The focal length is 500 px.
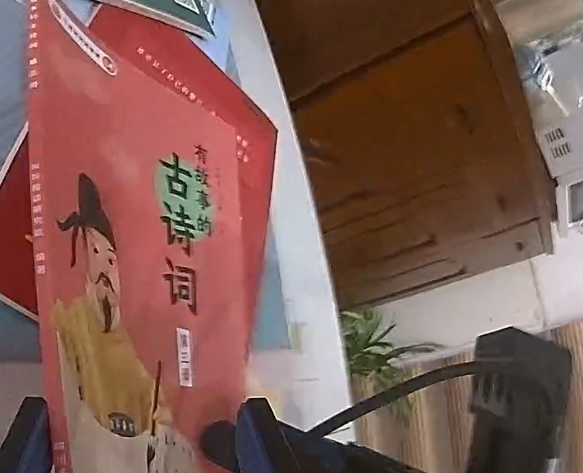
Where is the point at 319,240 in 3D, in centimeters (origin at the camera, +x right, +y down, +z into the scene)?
(2.4, 0.3, 43.0)

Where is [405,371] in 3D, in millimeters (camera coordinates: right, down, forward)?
(415, 452, 1687)

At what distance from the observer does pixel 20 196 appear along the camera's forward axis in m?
0.169

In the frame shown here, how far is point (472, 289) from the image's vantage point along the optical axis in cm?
163.0

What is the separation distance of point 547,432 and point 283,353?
193 mm

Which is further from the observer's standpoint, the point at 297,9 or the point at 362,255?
the point at 362,255

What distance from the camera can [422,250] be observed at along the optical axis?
45.97 inches

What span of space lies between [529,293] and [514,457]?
1567 mm

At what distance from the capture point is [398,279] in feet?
4.562

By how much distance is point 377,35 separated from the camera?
508 millimetres

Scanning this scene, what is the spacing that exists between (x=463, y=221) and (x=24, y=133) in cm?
95.8

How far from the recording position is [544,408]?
16.1 centimetres

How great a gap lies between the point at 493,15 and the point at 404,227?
58.2 cm

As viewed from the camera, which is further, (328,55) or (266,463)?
(328,55)

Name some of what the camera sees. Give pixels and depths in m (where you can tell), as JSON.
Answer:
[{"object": "salmon-red poetry book", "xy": [142, 244]}, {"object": "wooden cabinet", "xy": [395, 89], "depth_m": 0.550}]

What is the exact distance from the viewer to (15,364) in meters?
0.152

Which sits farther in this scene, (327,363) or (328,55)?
(328,55)

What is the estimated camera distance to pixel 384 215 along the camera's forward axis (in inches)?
36.31
